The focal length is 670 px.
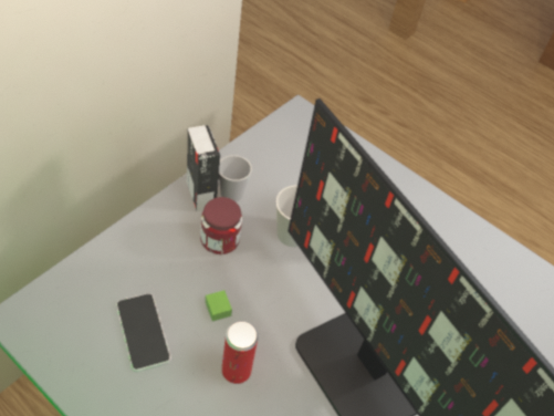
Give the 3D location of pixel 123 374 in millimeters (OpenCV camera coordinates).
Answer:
(-265, 286, 1164)

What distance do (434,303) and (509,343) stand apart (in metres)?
0.13

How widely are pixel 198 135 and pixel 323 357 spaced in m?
0.48

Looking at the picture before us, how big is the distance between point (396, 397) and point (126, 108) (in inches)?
33.64

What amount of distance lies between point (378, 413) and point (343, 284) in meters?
0.23

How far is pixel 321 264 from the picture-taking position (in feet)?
3.95

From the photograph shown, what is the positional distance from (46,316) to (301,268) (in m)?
0.49

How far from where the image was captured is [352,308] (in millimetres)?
1158

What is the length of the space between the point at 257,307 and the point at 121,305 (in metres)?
0.25

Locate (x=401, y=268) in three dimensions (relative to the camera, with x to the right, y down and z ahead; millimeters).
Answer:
(179, 86, 976)

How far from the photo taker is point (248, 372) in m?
1.15

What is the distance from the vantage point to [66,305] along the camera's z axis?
1232 millimetres

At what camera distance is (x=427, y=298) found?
94.6 centimetres

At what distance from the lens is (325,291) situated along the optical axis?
4.322ft

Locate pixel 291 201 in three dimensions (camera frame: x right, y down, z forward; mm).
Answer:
(29, -12, 1367)

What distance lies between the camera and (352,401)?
1174 millimetres

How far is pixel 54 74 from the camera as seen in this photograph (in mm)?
1291

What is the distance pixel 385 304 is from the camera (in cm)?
105.4
